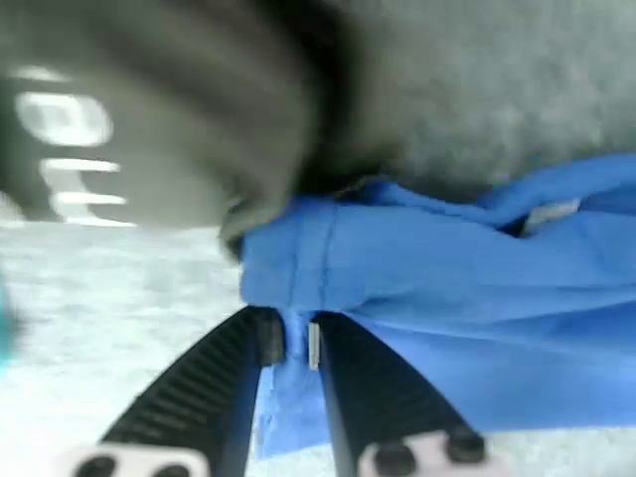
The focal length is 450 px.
(1) Would you say the surface at x=338, y=257 sits under 20 centimetres away from the camera? Reply YES or NO.
Solution: YES
(2) Let me know the depth of the surface at x=38, y=161. Round it.
Solution: 11 centimetres
(3) how far away is the surface at x=53, y=443 from the surface at x=148, y=149
Round it.
Solution: 17 centimetres
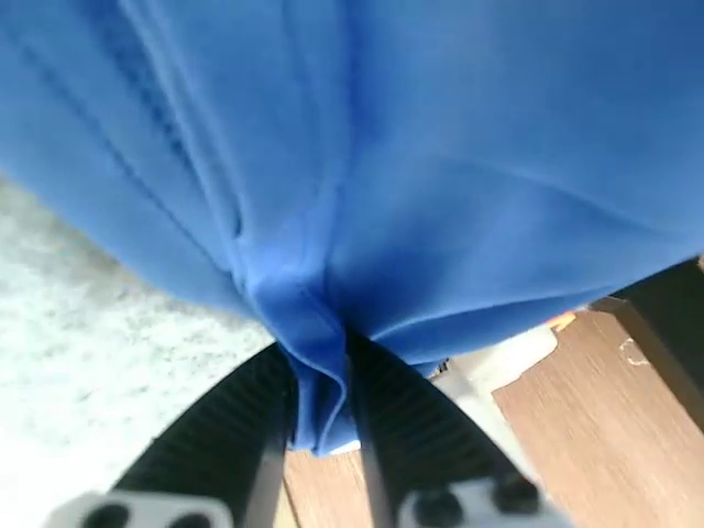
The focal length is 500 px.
(4) Would you say the surface at x=361, y=386 sits under 8 centimetres away from the camera? Reply YES or NO.
Solution: NO
(5) Let me know the depth of the surface at x=168, y=444. Round it.
Solution: 9 centimetres
(6) how far away is the surface at x=466, y=497 from the surface at x=361, y=386
Round it.
Solution: 4 centimetres
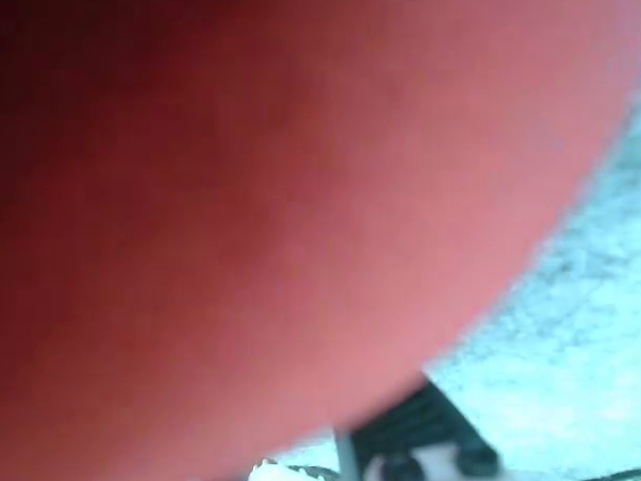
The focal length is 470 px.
(7) Would you say the surface at x=581, y=245 sits under 7 centimetres away from the camera? Reply YES or NO.
Solution: NO
(8) Let me know the depth of the surface at x=414, y=408. Round it.
Solution: 9 centimetres
(9) how far away is the surface at x=384, y=458 from the surface at x=595, y=223
Round it.
Solution: 7 centimetres
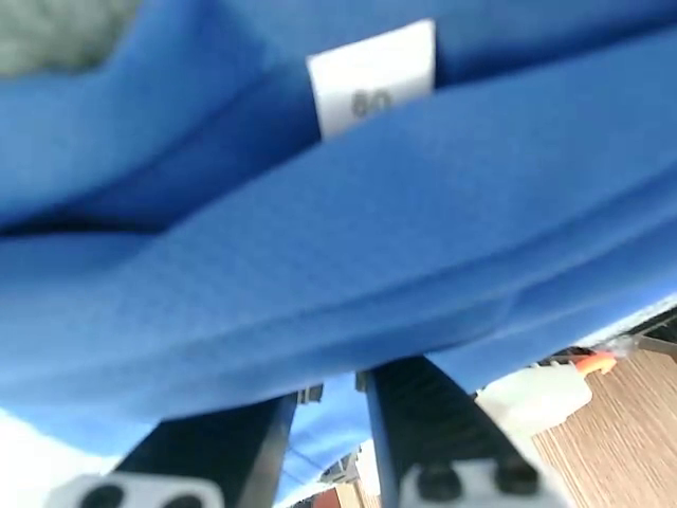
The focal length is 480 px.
(10) Would you say the surface at x=372, y=376 sits under 4.7 centimetres away from the camera? Reply YES or NO.
Solution: NO
(11) Let me know the depth of the surface at x=444, y=386. Round it.
Solution: 10 centimetres
(12) how far away is the surface at x=154, y=482 from the surface at x=657, y=492
Round it.
Solution: 39 centimetres
